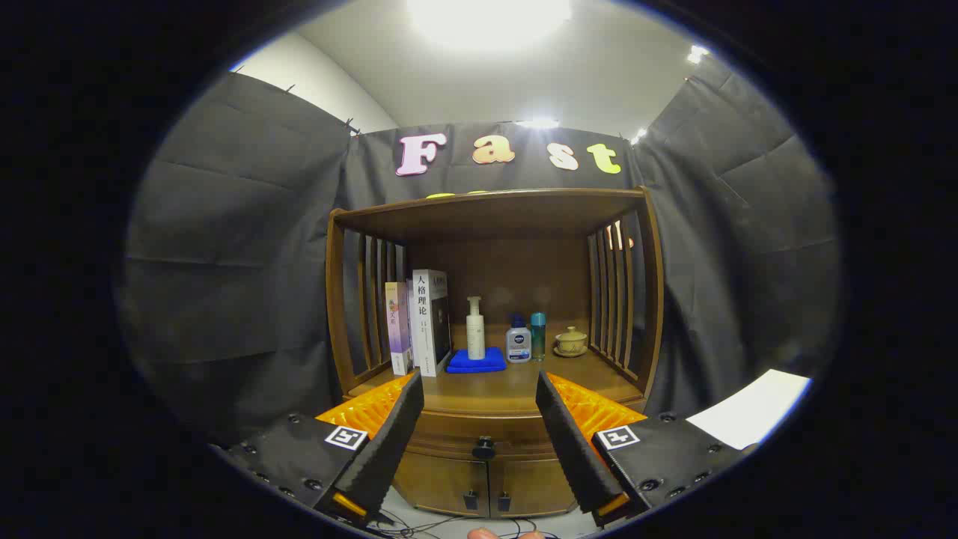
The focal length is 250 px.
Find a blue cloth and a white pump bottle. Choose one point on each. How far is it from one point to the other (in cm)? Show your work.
Blue cloth: at (490, 364), depth ≈ 51.0 cm
White pump bottle: at (474, 320), depth ≈ 57.3 cm
Offset across the image ≈ 10.8 cm
Depth offset = 57.3 − 51.0 = 6.3 cm
Total distance = √(offset across the image² + depth offset²) = √(10.8² + 6.3²) = 12.5 cm
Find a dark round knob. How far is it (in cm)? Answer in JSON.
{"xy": [483, 451], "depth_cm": 30.0}
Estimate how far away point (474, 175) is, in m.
1.132
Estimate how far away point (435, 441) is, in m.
0.333
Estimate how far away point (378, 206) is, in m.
0.376
